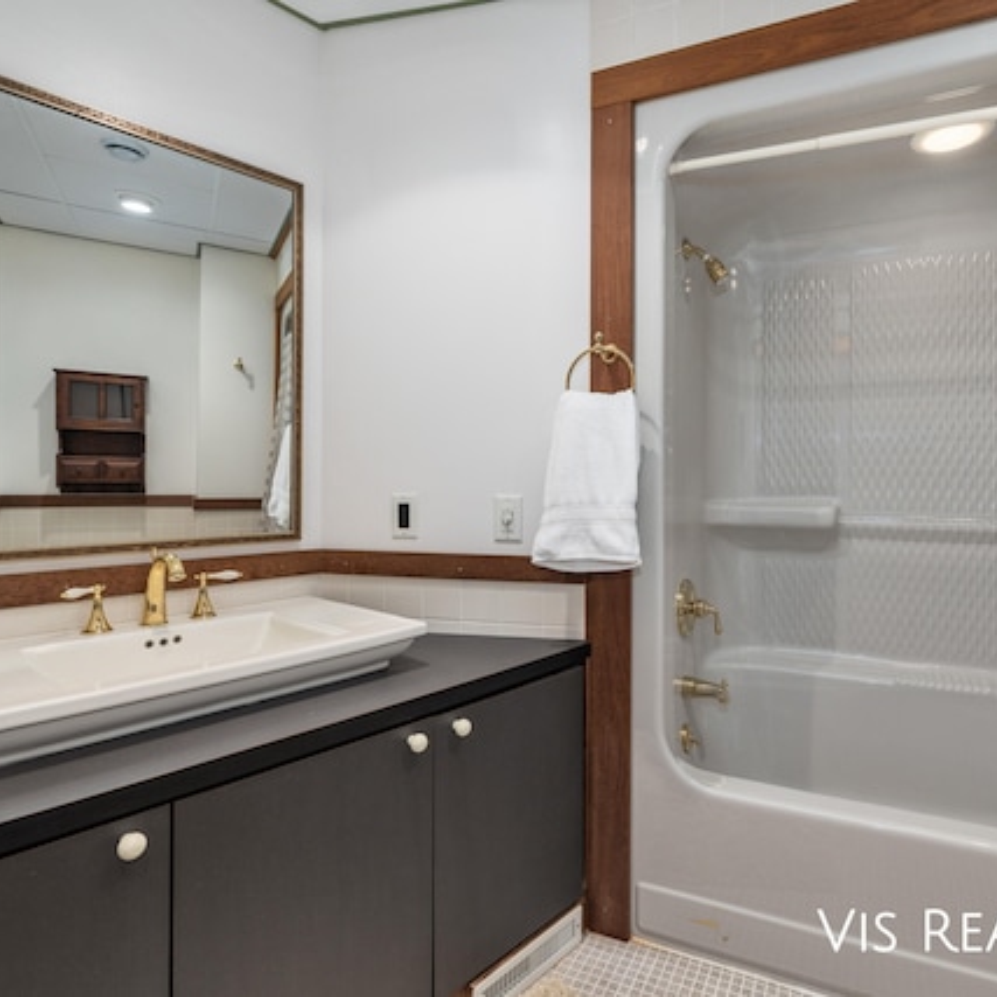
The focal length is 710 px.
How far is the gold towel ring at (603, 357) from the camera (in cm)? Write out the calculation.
Endpoints: (565, 371), (635, 371)
Real size: about 16.0 cm
Size in the image = 635 - 565 = 70 px
Depth = focal length * real size / size in the image = 710 * 16.0 / 70 = 162.3 cm
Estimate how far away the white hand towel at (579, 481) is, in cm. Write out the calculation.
Endpoints: (583, 390), (583, 572)
Real size: about 39.5 cm
Size in the image = 572 - 390 = 182 px
Depth = focal length * real size / size in the image = 710 * 39.5 / 182 = 154.1 cm
